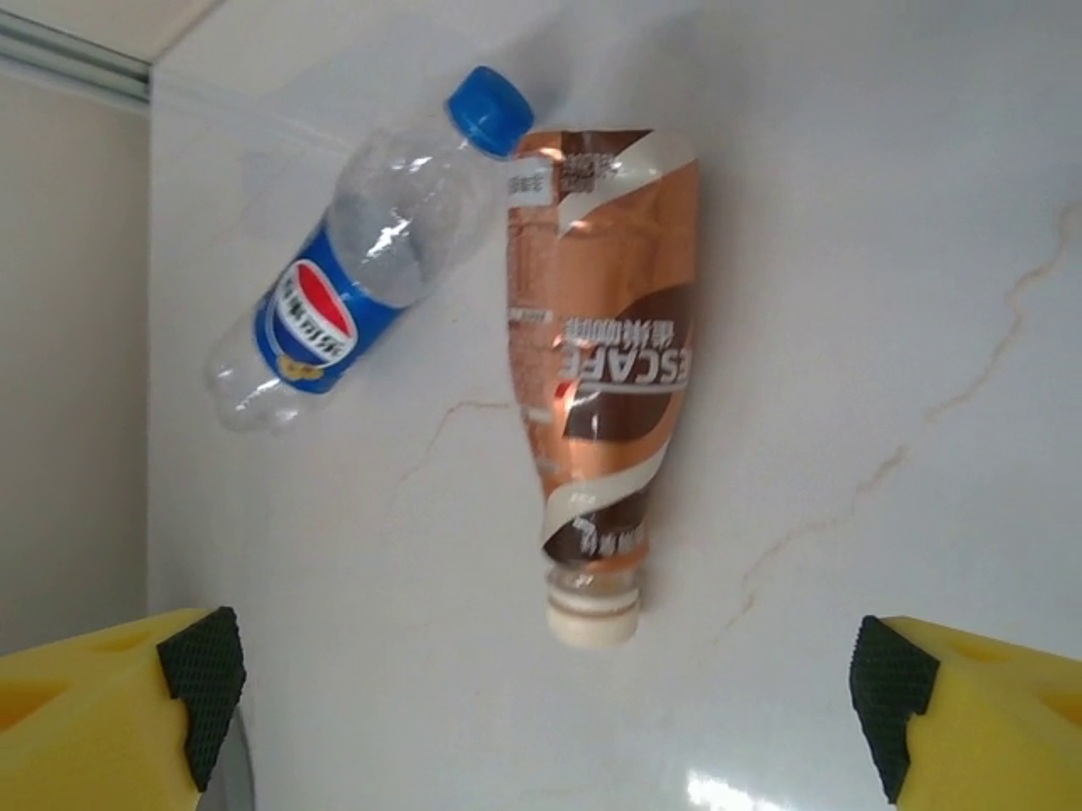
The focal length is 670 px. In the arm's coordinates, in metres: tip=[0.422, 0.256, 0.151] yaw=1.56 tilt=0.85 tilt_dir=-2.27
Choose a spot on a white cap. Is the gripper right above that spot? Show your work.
White cap: pixel (584, 620)
Spot straight below the gripper: (845, 532)
Offset right in the image ≈ -0.075 m
Offset up in the image ≈ -0.035 m
Image right, in the arm's axes = (cos(yaw), sin(yaw)) = (cos(1.56), sin(1.56)) = (0.011, 1.000)
Image up, in the arm's axes = (-sin(yaw), cos(yaw)) = (-1.000, 0.011)
Move = offset right × image right + offset up × image up = -0.075 × (0.011, 1.000) + (-0.035) × (-1.000, 0.011) = (0.034, -0.075) m
New position = tip + move = (0.422, 0.256) + (0.034, -0.075) = (0.456, 0.181) m
Length of the move = √(0.034² + (-0.075)²) = 0.082 m
Lined up (within 0.02 m)? 0.082 ≥ 0.02, so no
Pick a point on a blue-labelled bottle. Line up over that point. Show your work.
Blue-labelled bottle: pixel (418, 193)
Spot straight below the gripper: (845, 532)
Offset right in the image ≈ -0.152 m
Offset up in the image ≈ 0.125 m
Image right, in the arm's axes = (cos(yaw), sin(yaw)) = (cos(1.56), sin(1.56)) = (0.011, 1.000)
Image up, in the arm's axes = (-sin(yaw), cos(yaw)) = (-1.000, 0.011)
Move = offset right × image right + offset up × image up = -0.152 × (0.011, 1.000) + 0.125 × (-1.000, 0.011) = (-0.127, -0.151) m
New position = tip + move = (0.422, 0.256) + (-0.127, -0.151) = (0.295, 0.105) m
Length of the move = √((-0.127)² + (-0.151)²) = 0.197 m
Lined up before moving (within 0.02 m)? 0.197 ≥ 0.02, so no
